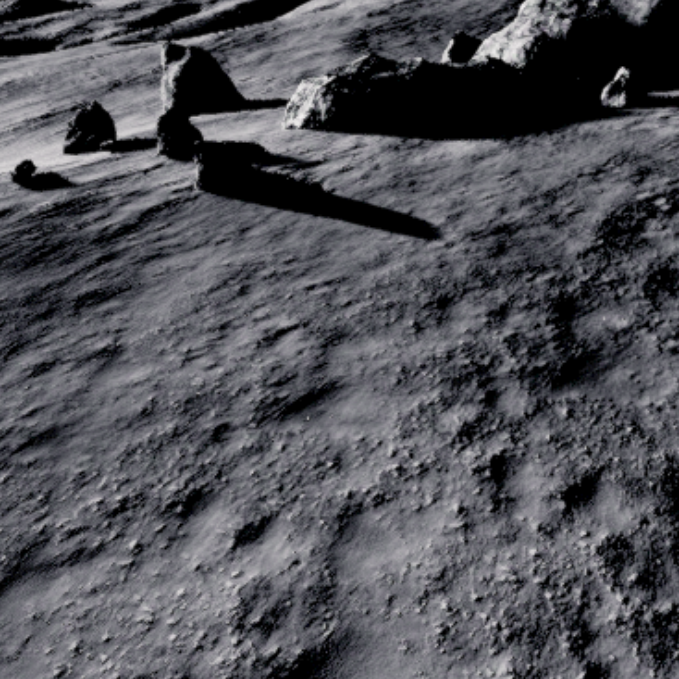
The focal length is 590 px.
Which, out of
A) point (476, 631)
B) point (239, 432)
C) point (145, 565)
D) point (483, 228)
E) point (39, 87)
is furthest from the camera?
point (39, 87)

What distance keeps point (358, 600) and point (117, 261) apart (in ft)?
34.2

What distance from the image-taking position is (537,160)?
16.4 metres

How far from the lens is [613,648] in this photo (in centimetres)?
565

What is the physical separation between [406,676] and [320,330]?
6.26 metres

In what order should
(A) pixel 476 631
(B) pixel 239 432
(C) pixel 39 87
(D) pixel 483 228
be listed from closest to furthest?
(A) pixel 476 631 → (B) pixel 239 432 → (D) pixel 483 228 → (C) pixel 39 87

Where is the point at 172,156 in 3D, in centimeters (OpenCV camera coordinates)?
(-586, -640, 2131)

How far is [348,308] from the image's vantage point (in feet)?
37.0

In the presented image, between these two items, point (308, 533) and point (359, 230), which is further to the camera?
point (359, 230)

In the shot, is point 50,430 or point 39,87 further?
point 39,87

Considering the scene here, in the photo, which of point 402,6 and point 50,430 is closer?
point 50,430

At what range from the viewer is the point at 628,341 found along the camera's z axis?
373 inches

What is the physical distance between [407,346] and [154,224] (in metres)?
8.65

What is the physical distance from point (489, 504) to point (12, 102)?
2762 inches

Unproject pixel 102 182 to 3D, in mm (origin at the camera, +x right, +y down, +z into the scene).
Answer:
(-7512, -4947, 19199)

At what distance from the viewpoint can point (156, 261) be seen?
13794 mm

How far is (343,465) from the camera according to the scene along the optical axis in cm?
811

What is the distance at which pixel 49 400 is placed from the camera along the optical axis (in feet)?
33.0

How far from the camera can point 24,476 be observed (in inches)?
342

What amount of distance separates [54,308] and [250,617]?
8764 millimetres

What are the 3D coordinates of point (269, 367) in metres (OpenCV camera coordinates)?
(-1.19, 0.49, 10.09)

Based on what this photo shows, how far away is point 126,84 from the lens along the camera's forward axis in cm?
6090

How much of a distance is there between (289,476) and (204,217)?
948cm
